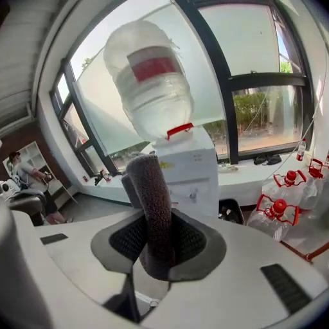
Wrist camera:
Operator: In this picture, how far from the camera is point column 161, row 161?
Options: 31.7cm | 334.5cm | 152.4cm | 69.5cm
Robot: 31.7cm
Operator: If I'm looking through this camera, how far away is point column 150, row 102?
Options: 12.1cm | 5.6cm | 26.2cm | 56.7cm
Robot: 26.2cm
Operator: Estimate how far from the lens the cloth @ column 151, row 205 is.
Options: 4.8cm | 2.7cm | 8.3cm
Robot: 8.3cm
